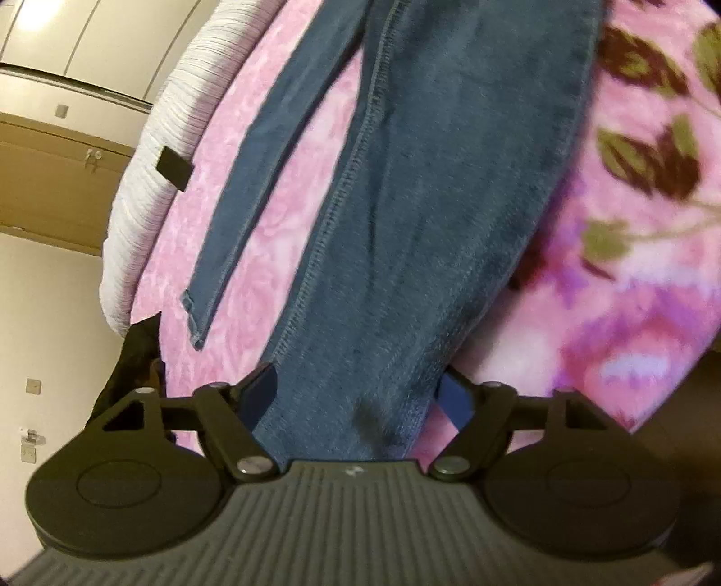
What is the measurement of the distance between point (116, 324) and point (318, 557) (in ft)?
3.82

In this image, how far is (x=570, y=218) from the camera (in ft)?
0.40

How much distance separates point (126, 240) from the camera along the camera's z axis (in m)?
0.81

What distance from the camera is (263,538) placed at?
0.136 ft

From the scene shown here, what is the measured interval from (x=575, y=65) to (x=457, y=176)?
0.307ft

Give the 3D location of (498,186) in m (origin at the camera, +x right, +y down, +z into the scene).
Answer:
(0.067, -0.051, 0.144)

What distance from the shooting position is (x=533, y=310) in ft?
0.43

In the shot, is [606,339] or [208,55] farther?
[208,55]

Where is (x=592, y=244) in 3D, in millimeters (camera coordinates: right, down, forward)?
(98, -21, 114)

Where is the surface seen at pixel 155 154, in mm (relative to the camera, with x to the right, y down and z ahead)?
(-567, -390, 747)

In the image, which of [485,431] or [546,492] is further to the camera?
[485,431]

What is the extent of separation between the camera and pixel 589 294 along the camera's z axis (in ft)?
0.37

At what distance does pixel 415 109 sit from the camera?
191mm

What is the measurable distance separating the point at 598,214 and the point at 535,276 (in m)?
0.04

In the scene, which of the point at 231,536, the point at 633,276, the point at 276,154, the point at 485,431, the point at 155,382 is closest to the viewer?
the point at 231,536

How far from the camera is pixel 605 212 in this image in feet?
0.36

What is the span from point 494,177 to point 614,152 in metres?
0.06

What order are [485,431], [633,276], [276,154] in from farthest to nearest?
[276,154]
[633,276]
[485,431]

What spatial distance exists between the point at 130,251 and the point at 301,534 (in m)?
1.01

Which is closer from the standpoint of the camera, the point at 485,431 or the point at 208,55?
the point at 485,431

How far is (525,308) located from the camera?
13.3 centimetres

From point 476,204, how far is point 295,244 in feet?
0.58

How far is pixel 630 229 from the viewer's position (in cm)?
10.1
